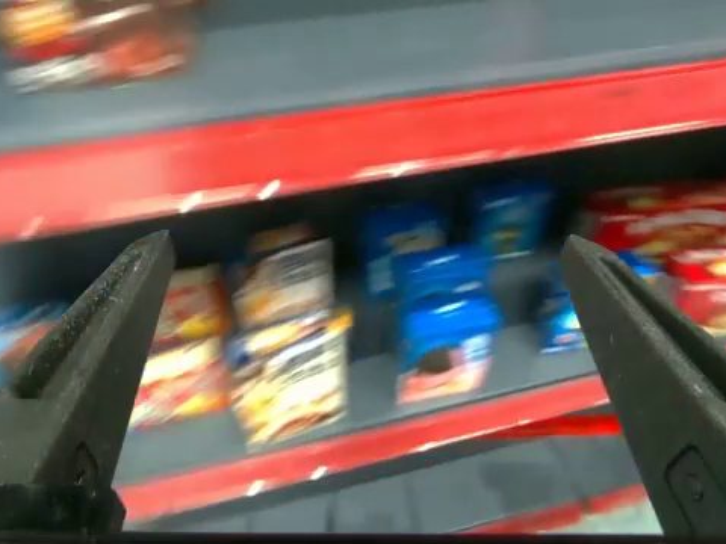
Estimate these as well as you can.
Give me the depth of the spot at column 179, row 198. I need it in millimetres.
That's 256 millimetres.
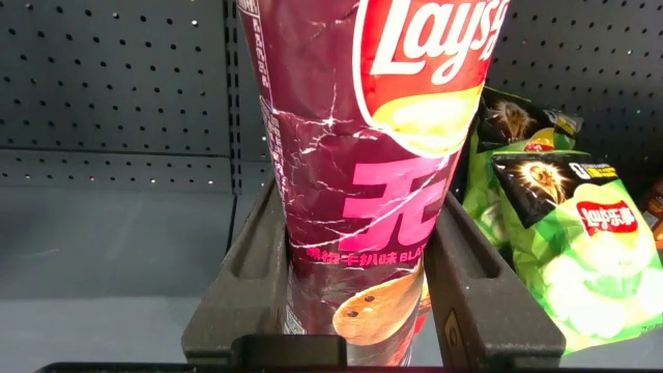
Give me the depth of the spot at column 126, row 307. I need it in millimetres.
That's 328 millimetres.
